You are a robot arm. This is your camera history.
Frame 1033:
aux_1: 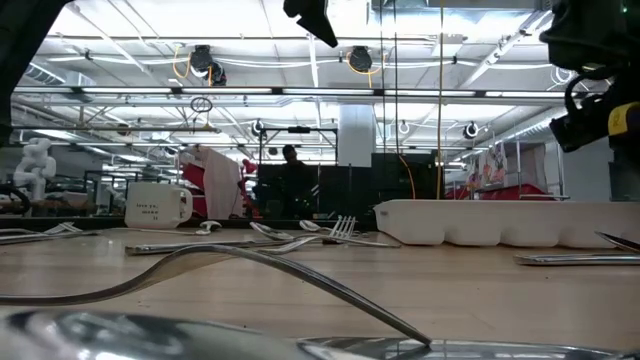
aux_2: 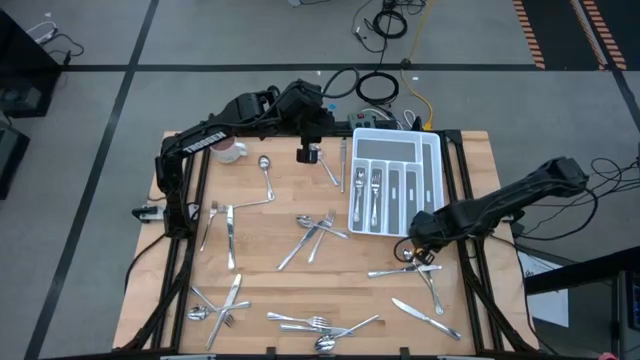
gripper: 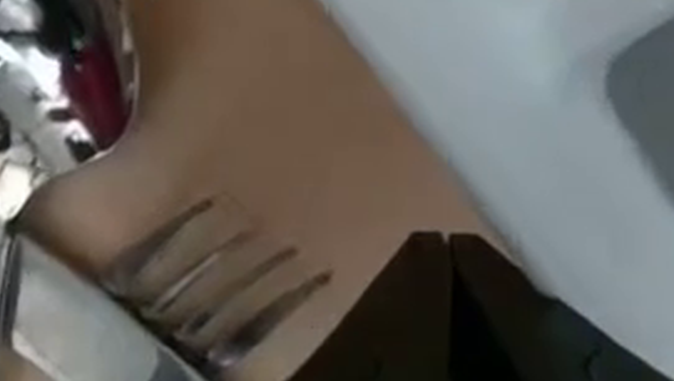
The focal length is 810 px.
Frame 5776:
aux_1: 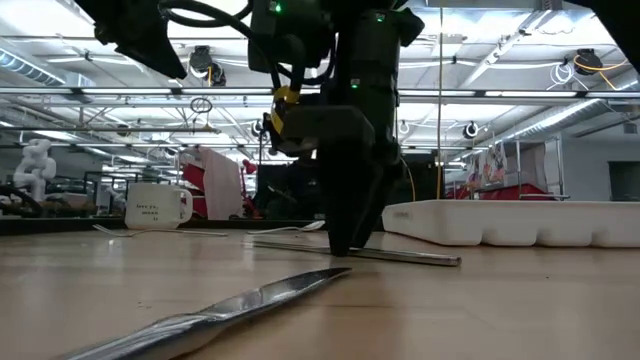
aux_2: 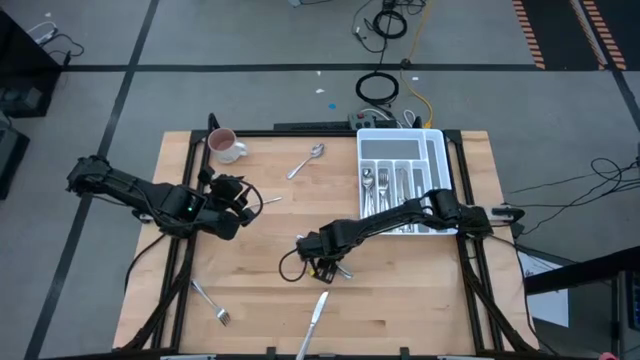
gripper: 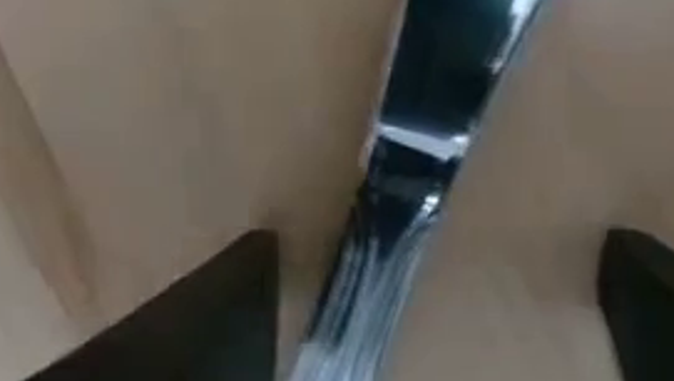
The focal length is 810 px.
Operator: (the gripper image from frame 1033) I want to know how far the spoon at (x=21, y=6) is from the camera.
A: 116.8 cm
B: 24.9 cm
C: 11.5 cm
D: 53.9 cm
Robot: C: 11.5 cm
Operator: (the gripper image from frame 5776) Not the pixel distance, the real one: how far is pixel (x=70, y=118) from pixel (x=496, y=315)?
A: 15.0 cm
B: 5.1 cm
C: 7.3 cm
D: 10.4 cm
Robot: B: 5.1 cm
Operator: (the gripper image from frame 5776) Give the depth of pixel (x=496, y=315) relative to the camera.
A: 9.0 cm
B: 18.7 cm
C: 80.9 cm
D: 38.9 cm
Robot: A: 9.0 cm
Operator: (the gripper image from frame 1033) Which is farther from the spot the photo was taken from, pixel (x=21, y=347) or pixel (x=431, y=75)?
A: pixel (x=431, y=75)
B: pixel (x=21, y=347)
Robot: B: pixel (x=21, y=347)
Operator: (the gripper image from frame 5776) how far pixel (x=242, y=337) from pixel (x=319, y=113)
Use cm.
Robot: 2.4 cm
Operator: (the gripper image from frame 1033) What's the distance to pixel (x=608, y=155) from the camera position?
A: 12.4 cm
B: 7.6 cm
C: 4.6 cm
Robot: A: 12.4 cm
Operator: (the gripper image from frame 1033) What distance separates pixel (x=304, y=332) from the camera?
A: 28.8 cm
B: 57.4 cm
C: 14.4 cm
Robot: C: 14.4 cm
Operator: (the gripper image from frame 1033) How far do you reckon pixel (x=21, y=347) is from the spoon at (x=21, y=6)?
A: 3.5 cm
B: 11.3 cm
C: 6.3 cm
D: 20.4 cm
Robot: C: 6.3 cm
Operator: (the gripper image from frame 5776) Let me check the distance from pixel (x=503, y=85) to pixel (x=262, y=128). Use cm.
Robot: 2.5 cm
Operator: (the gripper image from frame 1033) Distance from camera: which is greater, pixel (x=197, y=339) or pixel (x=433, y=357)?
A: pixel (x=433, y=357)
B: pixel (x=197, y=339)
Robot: B: pixel (x=197, y=339)
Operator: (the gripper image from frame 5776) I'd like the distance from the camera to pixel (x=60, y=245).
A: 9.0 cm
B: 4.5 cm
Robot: A: 9.0 cm
